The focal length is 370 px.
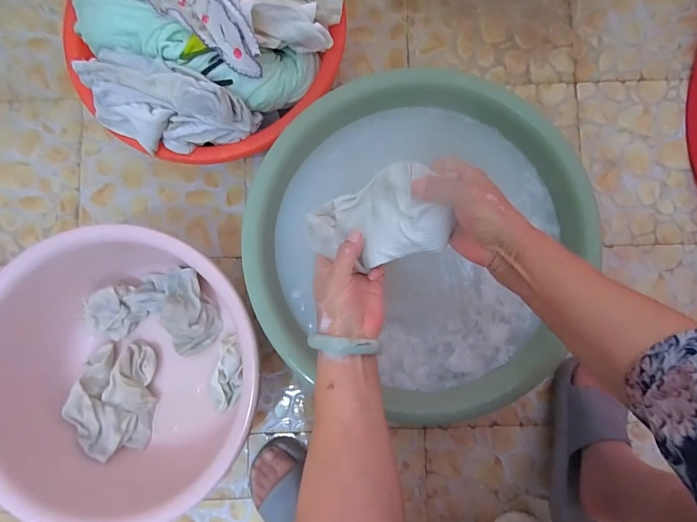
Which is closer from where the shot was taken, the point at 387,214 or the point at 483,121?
the point at 387,214

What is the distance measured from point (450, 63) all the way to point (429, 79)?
202mm

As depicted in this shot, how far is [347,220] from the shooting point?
420mm

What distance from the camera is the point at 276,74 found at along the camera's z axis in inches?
19.44

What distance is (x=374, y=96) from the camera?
51.5 centimetres

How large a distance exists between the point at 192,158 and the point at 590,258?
1.827 ft

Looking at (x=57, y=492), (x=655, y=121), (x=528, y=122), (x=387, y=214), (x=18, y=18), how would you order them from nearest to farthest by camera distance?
(x=387, y=214), (x=528, y=122), (x=57, y=492), (x=655, y=121), (x=18, y=18)

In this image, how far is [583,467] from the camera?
0.523 m

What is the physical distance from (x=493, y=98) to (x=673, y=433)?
0.419 meters

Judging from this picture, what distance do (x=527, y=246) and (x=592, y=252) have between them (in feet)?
0.640

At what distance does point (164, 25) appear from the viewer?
47.6cm

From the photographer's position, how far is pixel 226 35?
17.80 inches

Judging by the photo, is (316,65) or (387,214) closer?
(387,214)

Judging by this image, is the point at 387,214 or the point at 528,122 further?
the point at 528,122

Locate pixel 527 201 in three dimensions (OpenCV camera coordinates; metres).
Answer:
(0.255, -0.084, 0.520)

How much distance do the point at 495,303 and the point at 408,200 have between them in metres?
0.225

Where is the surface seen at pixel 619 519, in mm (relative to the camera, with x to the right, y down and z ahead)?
(345, 328, 458)

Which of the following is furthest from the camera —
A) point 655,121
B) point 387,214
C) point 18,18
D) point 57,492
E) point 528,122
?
point 18,18

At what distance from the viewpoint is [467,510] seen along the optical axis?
23.83 inches

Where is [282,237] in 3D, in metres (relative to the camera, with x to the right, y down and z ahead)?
(-0.092, -0.033, 0.525)

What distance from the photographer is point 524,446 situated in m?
0.608

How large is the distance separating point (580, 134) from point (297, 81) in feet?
1.622

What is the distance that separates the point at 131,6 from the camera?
48.0 centimetres
